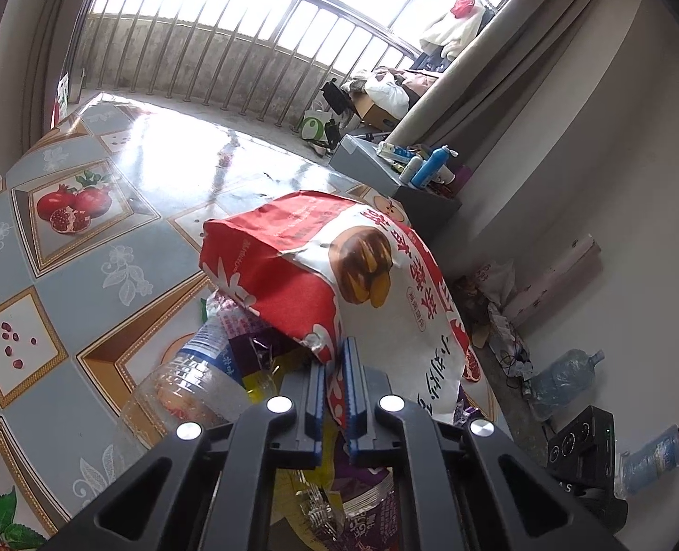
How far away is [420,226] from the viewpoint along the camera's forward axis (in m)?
1.247

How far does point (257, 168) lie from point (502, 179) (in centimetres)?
127.0

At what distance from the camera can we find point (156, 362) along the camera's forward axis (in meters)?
0.157

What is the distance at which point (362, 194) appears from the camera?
0.493 meters

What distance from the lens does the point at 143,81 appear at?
134.6 centimetres

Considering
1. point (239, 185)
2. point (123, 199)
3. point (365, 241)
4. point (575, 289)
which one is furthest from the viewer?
point (575, 289)

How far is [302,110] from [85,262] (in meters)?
2.200

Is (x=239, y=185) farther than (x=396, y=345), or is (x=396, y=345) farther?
(x=239, y=185)

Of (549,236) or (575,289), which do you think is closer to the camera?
(575,289)

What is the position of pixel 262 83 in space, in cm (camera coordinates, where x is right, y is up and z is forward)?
(-53.9, 138.7, 171.1)

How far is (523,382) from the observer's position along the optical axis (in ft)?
4.125

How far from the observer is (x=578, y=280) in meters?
1.265

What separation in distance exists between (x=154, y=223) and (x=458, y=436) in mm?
277

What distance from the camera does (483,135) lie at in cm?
126.9

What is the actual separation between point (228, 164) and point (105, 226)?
7.97 inches

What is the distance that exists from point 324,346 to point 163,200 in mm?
251

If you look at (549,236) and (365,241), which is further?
(549,236)

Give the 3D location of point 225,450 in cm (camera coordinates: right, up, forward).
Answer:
(-2.9, -4.6, 6.2)

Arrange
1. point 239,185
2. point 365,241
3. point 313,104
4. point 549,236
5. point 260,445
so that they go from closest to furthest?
1. point 260,445
2. point 365,241
3. point 239,185
4. point 549,236
5. point 313,104

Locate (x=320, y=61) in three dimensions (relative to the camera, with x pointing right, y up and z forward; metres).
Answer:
(-0.119, 1.556, 1.685)

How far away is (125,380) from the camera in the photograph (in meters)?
0.136

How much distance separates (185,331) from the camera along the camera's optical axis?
0.602 ft

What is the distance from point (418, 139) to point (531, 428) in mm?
1572
